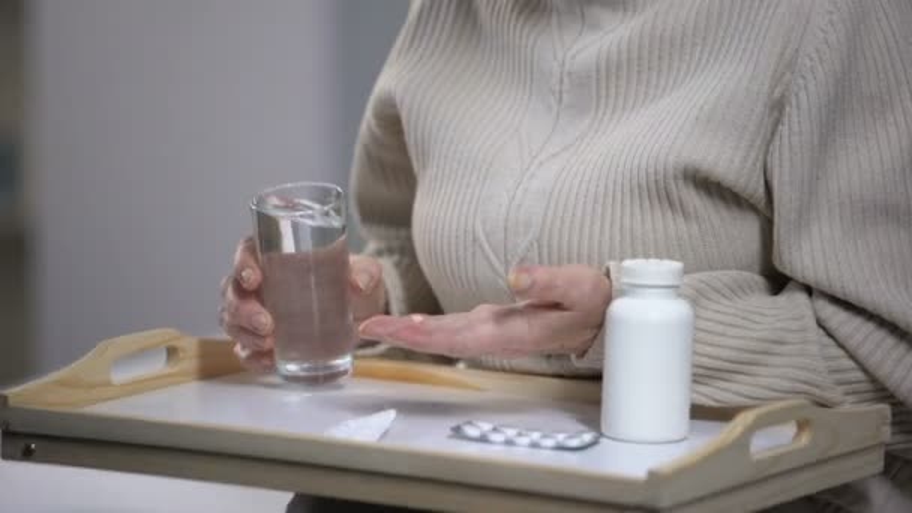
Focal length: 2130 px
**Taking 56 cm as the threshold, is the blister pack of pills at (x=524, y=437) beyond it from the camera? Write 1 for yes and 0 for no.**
1

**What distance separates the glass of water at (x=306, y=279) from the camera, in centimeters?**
153.5 cm

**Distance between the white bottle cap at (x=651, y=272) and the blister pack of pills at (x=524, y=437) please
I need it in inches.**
5.3 in

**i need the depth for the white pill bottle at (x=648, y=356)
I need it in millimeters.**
1375 mm

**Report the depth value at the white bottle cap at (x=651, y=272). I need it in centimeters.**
136.8 cm

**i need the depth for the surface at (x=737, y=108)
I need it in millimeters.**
1574 mm

